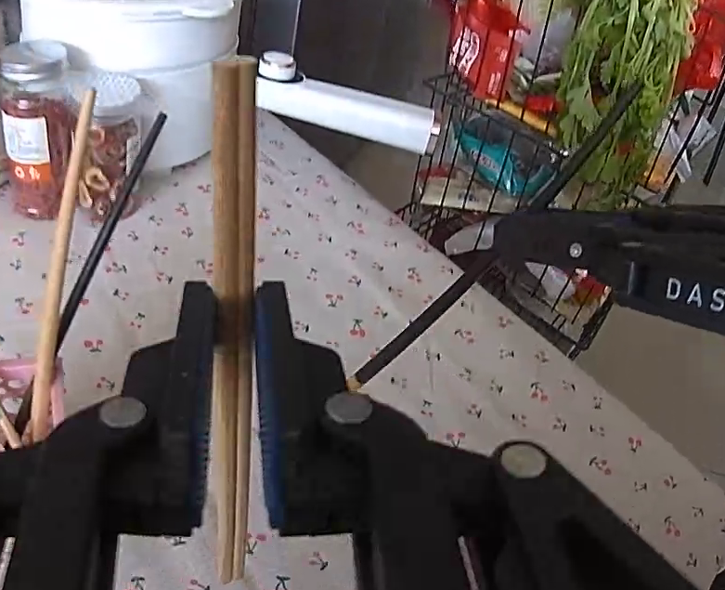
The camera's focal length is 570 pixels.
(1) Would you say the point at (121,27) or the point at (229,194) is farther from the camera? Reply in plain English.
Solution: The point at (121,27) is more distant.
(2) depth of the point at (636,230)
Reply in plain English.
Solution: Somewhere near 20.4 cm.
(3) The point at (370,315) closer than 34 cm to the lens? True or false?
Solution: False
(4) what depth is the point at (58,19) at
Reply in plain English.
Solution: Close to 37.7 cm.
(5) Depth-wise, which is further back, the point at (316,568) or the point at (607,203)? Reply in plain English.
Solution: Farther: the point at (607,203)
